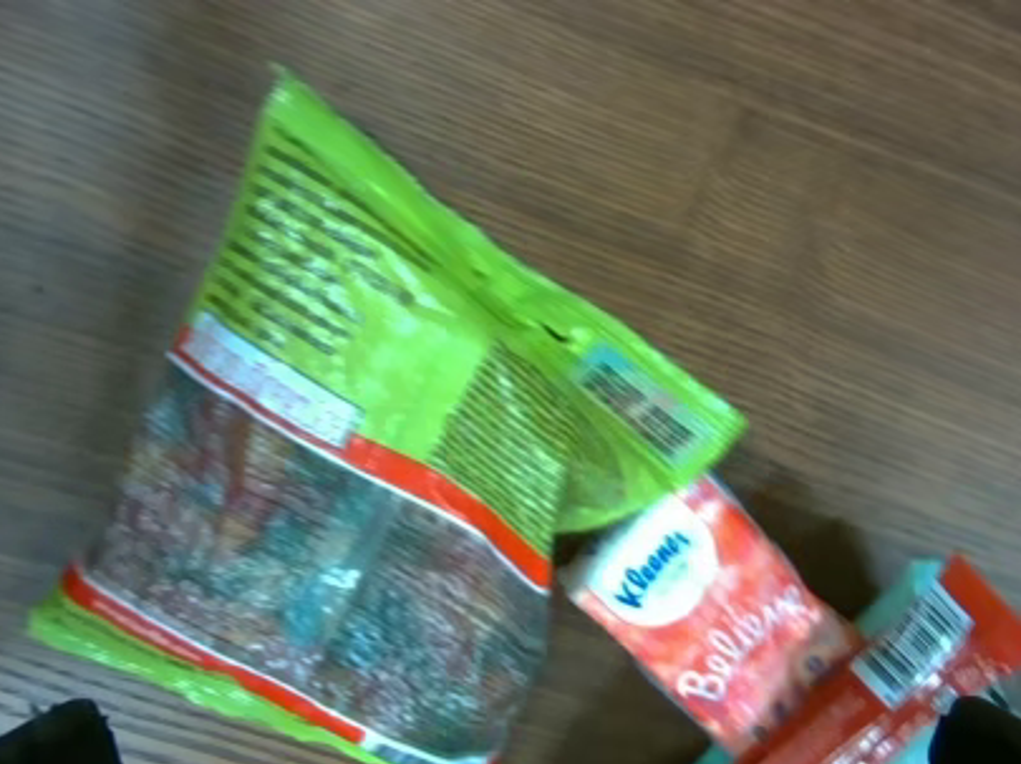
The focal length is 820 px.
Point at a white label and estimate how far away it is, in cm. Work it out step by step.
Pixel: (659, 558)
Opposite edges: (615, 611), (704, 522)
Size in pixels = sqrt((704 - 615)^2 + (611 - 522)^2) = 126 px
Real size ≈ 3.4 cm
Distance from the camera = focal length * real size / size in pixels = 820 * 3.4 / 126 = 22.1 cm
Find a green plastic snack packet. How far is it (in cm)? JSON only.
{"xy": [412, 414], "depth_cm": 19.8}
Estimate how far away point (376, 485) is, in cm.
20.4
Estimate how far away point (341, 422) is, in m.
0.199
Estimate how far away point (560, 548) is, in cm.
22.9
